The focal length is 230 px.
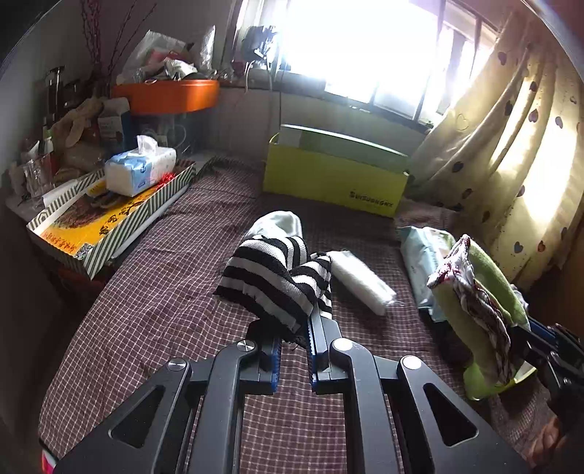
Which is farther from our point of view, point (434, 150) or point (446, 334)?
point (434, 150)

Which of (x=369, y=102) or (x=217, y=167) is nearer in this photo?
(x=217, y=167)

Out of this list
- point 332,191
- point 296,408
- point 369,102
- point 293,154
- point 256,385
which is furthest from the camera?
point 369,102

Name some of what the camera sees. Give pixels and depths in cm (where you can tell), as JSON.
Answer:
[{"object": "cream curtain", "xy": [511, 145]}, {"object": "checked maroon cloth", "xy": [164, 291], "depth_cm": 21.2}]

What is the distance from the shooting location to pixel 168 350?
165 millimetres

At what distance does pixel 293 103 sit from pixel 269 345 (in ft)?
2.010

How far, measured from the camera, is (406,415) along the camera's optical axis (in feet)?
0.155

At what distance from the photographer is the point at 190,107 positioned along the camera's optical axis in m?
0.408

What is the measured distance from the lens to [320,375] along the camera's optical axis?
0.069 metres

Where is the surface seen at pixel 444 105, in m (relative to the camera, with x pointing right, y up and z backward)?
(0.462, 0.417, -0.454)

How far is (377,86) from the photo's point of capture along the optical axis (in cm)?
47.2

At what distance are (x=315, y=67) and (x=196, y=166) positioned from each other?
1.395 feet

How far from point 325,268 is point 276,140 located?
34.4 cm

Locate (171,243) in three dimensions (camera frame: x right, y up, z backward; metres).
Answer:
(-0.157, 0.001, -0.267)

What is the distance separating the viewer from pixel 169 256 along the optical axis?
24.9 centimetres

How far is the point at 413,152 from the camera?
0.550 m

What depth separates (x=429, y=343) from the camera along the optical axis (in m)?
0.217

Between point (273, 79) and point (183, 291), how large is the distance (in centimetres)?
58.5
